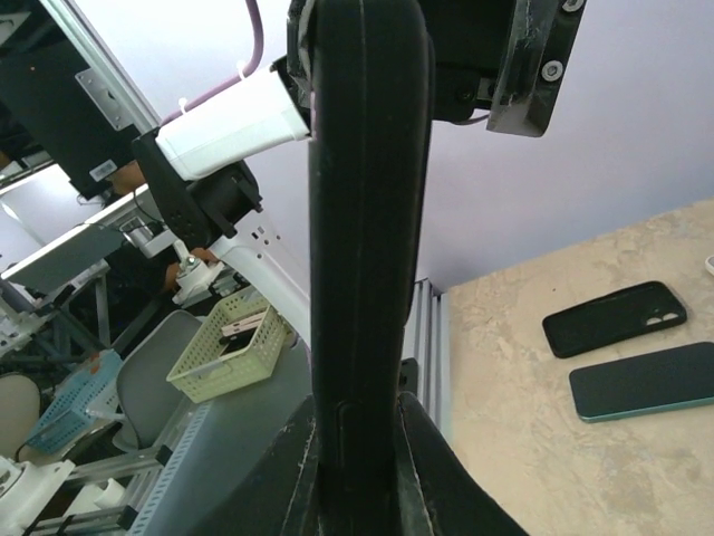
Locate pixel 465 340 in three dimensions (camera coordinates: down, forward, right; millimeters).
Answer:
(111, 654, 162)

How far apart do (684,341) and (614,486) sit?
187mm

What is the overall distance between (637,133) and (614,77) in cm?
9.4

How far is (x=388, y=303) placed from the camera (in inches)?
2.34

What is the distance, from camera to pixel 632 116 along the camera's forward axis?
63.3cm

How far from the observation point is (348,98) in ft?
0.160

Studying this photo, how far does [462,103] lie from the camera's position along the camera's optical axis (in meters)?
0.183

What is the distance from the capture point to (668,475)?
37.9 centimetres

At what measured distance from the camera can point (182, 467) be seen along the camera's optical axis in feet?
2.478

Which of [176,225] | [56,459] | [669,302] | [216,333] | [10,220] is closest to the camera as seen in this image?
[176,225]

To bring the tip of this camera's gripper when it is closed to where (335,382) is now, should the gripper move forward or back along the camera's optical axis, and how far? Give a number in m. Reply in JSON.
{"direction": "back", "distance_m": 0.031}

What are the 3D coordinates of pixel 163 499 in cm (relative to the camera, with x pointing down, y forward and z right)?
(38.2, 70.7, -31.7)

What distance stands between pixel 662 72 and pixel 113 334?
12.371 ft

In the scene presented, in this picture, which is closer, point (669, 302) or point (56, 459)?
point (669, 302)

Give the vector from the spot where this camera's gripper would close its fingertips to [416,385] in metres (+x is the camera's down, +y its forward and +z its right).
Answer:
(0.135, 0.519, 0.083)

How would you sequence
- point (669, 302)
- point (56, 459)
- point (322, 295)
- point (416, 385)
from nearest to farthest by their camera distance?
point (322, 295) < point (669, 302) < point (416, 385) < point (56, 459)

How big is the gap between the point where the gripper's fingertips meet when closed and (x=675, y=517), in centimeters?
40.6

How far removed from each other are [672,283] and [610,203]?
0.204 m

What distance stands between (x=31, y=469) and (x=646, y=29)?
1266 mm

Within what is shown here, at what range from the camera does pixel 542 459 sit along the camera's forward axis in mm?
448

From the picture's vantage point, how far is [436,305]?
765 mm

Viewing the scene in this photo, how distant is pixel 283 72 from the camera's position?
11.87 inches

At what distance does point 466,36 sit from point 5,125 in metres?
4.606

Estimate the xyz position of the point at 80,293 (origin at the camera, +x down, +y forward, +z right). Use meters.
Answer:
(0.211, 3.333, -2.128)

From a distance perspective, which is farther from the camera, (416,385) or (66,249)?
(66,249)

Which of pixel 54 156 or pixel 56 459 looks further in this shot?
pixel 56 459

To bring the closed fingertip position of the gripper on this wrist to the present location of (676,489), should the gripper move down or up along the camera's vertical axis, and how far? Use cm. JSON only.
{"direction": "down", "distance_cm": 15.7}
